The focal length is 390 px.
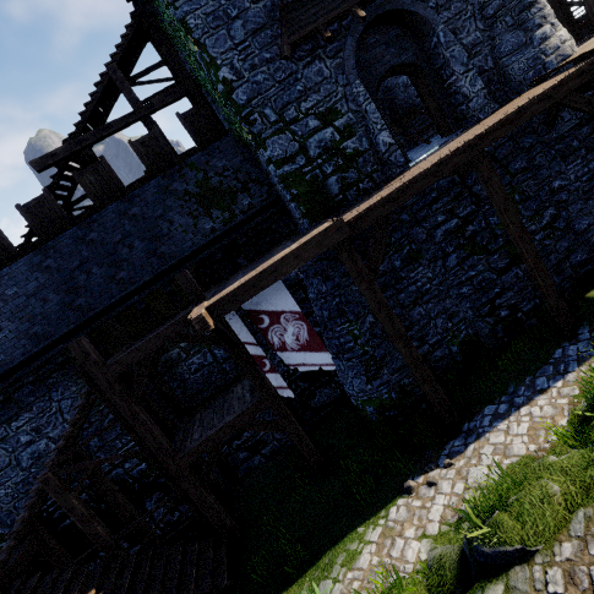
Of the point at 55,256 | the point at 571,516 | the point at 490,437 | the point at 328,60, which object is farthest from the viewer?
the point at 55,256

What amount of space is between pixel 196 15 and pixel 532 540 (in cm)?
1332

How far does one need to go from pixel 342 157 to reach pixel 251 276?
16.9ft

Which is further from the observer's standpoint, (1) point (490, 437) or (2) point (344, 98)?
(2) point (344, 98)

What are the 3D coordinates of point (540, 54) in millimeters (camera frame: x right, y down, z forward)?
(7400, -7358, 11084)

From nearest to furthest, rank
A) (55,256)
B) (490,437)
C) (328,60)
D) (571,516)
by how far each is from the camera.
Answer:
(571,516) → (490,437) → (328,60) → (55,256)

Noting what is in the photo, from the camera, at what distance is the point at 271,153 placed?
37.1 ft

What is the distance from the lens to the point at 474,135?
8.99 metres

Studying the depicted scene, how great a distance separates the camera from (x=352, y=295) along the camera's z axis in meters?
11.2

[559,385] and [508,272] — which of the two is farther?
[508,272]

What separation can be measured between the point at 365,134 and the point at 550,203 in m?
6.21

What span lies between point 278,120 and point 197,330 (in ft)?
21.8

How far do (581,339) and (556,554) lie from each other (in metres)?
6.88

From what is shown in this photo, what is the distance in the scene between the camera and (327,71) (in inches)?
433

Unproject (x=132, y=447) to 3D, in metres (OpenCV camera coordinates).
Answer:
(-5.60, 5.14, 14.17)

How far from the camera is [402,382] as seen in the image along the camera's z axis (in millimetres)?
11188

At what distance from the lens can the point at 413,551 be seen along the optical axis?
7715mm

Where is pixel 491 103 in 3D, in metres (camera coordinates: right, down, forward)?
(6.02, -5.98, 11.43)

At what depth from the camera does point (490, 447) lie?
8.64 metres

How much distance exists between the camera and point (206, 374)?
14.3 meters

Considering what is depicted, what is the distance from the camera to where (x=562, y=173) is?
11572 mm

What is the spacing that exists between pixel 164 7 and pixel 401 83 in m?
11.0

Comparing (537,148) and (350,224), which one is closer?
(350,224)
